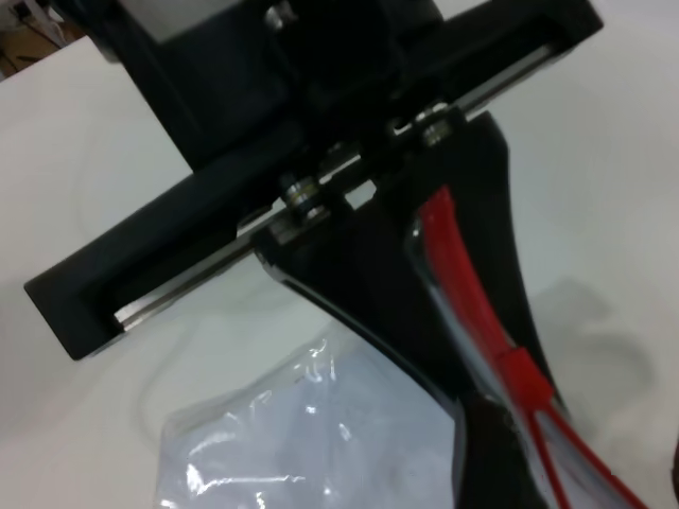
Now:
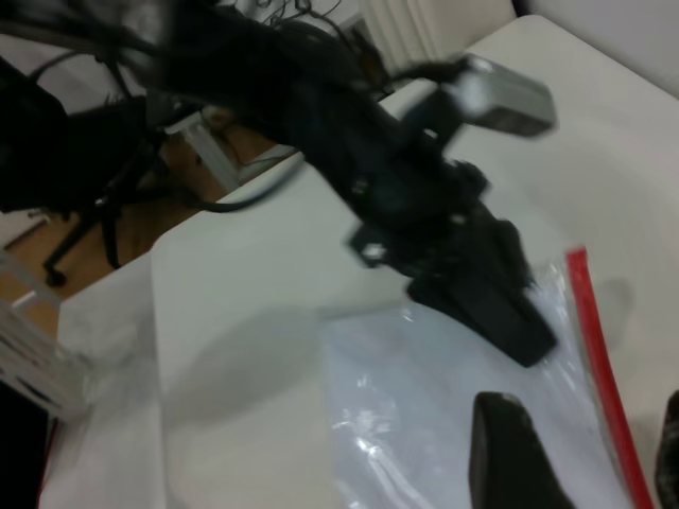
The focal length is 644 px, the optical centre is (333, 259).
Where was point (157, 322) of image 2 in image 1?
out of view
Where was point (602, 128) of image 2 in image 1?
out of view
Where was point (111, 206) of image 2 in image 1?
out of view
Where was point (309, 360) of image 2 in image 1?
hidden
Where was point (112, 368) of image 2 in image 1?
out of view
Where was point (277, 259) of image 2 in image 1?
[39, 177]
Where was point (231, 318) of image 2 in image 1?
out of view
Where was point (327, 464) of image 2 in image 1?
out of view
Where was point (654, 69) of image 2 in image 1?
out of view
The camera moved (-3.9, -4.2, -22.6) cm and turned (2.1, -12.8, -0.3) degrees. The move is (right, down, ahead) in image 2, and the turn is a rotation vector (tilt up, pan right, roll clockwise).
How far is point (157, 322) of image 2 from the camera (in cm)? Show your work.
Match in image 1: out of view, so can't triangulate
Depth by eye ≈ 76.5 cm
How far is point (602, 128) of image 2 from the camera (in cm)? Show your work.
Match in image 1: out of view, so can't triangulate
Depth by eye ≈ 62.3 cm
